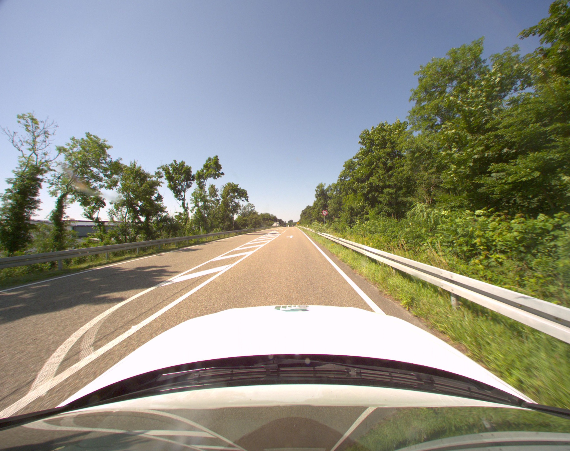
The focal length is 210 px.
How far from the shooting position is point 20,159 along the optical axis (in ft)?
33.1

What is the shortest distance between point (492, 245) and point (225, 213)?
4444cm

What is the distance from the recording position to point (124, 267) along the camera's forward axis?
27.1 ft

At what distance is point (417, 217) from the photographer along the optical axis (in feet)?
31.2

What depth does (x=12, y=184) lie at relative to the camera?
1044 centimetres

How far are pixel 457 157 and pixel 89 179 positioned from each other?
1862 centimetres

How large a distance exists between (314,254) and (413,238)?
451cm

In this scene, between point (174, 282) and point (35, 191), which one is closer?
point (174, 282)

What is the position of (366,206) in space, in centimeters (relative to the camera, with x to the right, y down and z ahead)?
(819, -186, 2245)

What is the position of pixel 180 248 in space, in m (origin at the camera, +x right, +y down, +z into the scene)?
(-7.58, 1.71, 14.91)

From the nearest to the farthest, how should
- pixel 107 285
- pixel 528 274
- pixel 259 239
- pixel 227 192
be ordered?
pixel 528 274 → pixel 107 285 → pixel 259 239 → pixel 227 192

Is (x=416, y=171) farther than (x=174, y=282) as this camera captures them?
Yes

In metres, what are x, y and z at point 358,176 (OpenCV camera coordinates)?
(7.24, -4.95, 22.25)

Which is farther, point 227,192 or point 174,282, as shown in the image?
point 227,192

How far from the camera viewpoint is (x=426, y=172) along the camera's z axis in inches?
635

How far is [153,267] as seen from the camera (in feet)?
26.6

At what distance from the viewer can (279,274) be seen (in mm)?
6550

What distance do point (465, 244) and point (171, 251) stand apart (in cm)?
1447

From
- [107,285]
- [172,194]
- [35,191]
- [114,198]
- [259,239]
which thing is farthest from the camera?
[172,194]

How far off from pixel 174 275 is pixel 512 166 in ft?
35.5

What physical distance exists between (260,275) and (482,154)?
8.54 meters

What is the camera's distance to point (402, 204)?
73.8 ft

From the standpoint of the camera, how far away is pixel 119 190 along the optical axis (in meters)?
16.1
